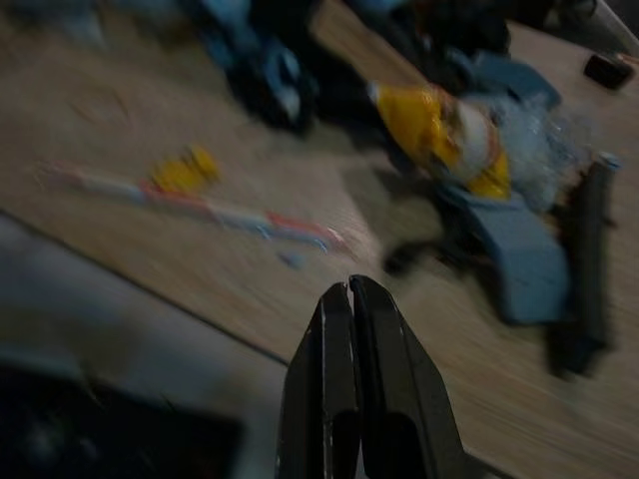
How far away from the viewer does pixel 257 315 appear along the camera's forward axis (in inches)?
9.06

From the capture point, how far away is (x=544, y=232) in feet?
0.814

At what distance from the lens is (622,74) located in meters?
0.429

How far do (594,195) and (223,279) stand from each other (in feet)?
0.831

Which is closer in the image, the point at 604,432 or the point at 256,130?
the point at 604,432

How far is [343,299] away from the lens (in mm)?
88

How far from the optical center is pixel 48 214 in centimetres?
25.6

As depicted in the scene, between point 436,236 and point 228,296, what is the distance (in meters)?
0.142

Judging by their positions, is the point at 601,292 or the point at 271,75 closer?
the point at 601,292

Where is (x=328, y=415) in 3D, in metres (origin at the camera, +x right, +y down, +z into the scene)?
(0.001, 0.030, 0.065)

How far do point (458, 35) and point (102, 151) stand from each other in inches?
12.79

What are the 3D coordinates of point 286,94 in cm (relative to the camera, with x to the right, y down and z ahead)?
(-2.7, -10.7, 31.3)

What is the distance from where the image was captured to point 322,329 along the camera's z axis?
0.080 metres

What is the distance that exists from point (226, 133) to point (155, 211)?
9.1 cm

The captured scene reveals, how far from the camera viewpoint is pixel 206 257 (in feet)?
0.821

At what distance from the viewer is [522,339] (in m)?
0.232

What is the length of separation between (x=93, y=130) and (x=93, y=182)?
5.8 cm

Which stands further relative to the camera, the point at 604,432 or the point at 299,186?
the point at 299,186

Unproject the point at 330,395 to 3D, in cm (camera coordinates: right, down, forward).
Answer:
(0.2, 2.7, 6.8)

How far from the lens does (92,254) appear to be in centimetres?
24.2

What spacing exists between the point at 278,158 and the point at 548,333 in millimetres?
216
